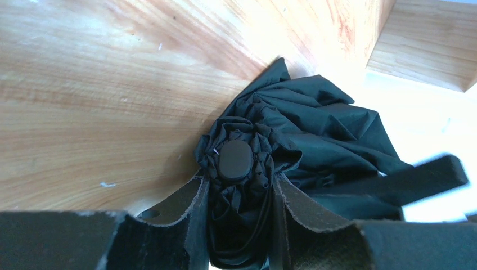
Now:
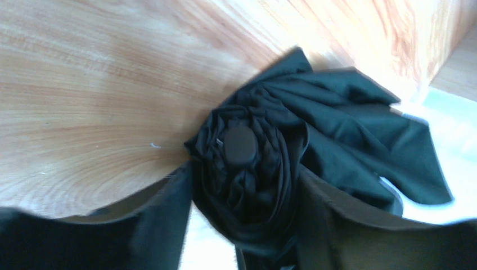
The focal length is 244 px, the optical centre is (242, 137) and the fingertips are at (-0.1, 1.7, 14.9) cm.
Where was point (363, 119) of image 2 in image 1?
[336, 115]
